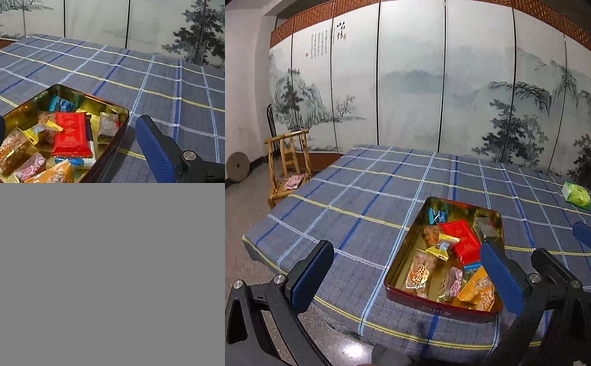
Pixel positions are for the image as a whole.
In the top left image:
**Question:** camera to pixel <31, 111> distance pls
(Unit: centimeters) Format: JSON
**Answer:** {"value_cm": 35.0}

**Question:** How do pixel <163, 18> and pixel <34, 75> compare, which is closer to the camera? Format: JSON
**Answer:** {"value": "pixel <34, 75>"}

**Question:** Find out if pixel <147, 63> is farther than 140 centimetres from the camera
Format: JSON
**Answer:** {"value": false}

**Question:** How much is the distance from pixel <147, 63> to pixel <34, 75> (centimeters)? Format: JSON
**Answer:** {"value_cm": 39.4}

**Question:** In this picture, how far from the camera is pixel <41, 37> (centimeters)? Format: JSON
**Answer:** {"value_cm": 83.0}

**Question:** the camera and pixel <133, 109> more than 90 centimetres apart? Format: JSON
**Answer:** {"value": false}

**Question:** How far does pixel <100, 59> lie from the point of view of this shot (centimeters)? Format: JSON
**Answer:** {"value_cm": 66.1}

